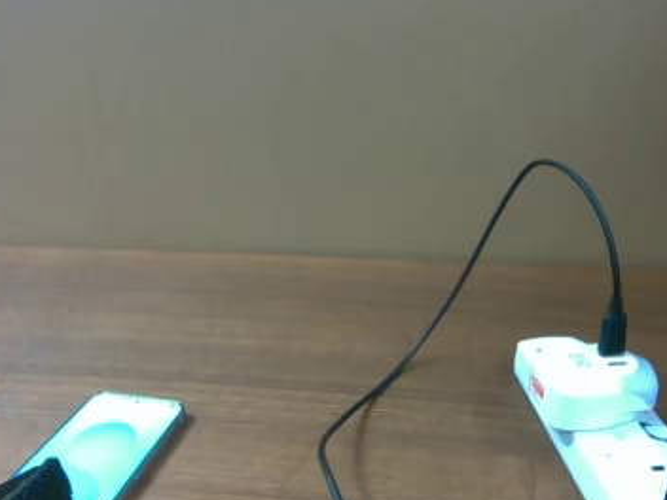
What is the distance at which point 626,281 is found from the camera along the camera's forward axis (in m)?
0.580

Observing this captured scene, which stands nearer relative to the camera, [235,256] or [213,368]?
[213,368]

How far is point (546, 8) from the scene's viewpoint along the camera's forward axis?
534mm

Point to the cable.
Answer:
(389, 377)

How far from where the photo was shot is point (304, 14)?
0.565 metres

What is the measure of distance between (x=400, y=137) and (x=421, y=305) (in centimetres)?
16.8

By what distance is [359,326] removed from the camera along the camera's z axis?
1.683 ft

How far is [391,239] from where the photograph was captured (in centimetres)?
63.9

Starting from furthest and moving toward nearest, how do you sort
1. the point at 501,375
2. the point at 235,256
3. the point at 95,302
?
the point at 235,256 → the point at 95,302 → the point at 501,375

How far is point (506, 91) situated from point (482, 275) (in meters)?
0.175

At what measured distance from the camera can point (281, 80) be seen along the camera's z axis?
1.940ft

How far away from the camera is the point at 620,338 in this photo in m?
0.351

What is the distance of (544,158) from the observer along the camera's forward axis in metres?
0.584

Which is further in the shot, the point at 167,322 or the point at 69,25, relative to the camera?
the point at 69,25

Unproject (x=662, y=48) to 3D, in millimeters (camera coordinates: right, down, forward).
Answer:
(291, -178, 532)

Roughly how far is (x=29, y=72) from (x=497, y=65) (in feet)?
1.482

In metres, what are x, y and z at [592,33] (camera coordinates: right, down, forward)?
(0.229, -0.191, 0.536)

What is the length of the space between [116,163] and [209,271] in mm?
151
